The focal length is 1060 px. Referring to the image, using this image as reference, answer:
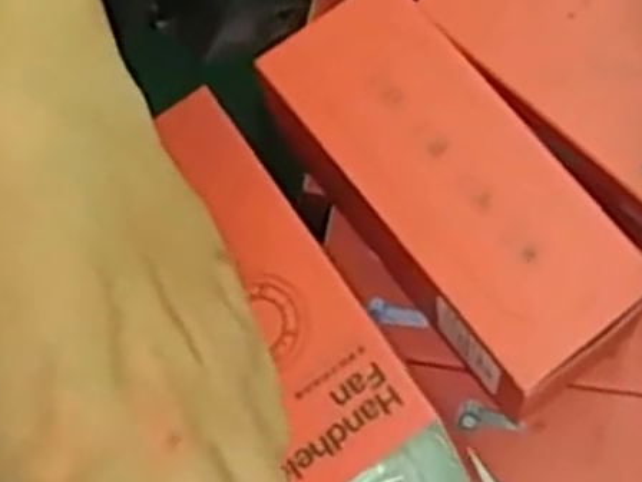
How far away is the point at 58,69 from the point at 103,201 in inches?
1.25

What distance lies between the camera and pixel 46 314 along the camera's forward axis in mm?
231

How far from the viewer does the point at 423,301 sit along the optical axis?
506 mm

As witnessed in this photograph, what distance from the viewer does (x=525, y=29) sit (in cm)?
46.4

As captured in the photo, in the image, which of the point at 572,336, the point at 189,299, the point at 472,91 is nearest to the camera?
the point at 189,299

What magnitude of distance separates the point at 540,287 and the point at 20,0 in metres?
0.24

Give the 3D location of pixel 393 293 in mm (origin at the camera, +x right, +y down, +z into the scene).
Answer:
(35, 25, 512)

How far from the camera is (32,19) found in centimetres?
24.6

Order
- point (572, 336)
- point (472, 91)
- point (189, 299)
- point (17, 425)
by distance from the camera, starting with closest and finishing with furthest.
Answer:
point (17, 425)
point (189, 299)
point (572, 336)
point (472, 91)

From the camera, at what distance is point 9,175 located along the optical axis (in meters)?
0.24

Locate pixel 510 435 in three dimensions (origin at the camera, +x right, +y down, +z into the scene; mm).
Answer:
(87, 89, 483)

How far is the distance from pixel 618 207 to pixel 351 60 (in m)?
0.13

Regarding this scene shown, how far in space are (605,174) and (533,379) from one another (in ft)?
0.32

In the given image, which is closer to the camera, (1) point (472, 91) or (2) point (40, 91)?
(2) point (40, 91)

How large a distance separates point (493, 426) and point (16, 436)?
0.990 ft

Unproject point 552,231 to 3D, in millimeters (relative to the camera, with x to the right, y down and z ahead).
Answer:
(93, -4, 422)

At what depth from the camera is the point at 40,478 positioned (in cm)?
22.1

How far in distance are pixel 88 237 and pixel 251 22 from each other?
71mm

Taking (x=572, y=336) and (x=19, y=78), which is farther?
(x=572, y=336)

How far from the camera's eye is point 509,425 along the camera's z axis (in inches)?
19.06

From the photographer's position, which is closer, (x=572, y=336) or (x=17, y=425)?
(x=17, y=425)

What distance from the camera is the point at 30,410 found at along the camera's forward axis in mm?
224

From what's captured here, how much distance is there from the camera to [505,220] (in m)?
0.43
